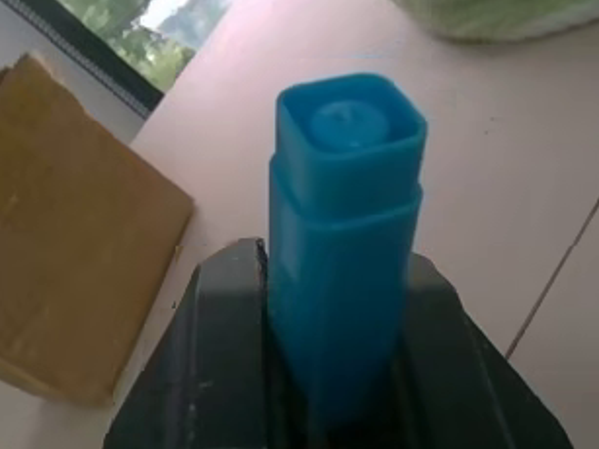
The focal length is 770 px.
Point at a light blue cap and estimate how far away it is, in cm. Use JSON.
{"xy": [342, 225], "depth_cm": 5.9}
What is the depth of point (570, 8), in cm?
29.4
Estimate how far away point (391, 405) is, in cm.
6.4
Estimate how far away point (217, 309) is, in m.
0.071
